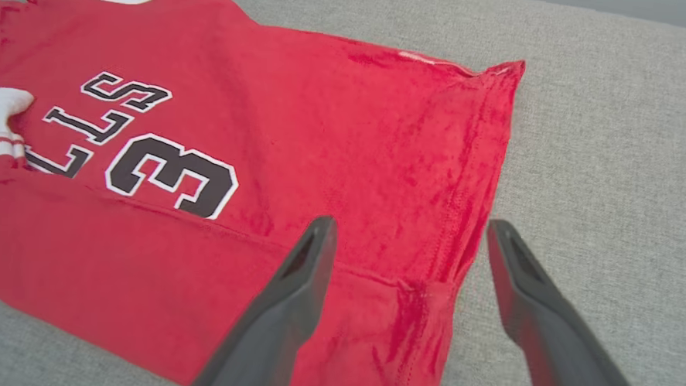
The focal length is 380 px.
The point at (312, 312) sits 0.086 meters from the camera.
Checking the point at (639, 53) against the point at (565, 319), the farther from the camera turns out to be the point at (639, 53).
The point at (30, 236) appears at a camera distance of 0.246 meters.
The camera depth at the point at (435, 35) is 0.287 meters.
Along the camera's viewing axis, the point at (652, 356) is 0.165 meters out.
The vector from the point at (565, 319) to the point at (639, 53) has a length of 0.294 meters.
The distance separating the point at (30, 236) and the point at (312, 312) is roughly 0.238 meters.
The camera is separated from the point at (655, 247) by 0.187 meters.
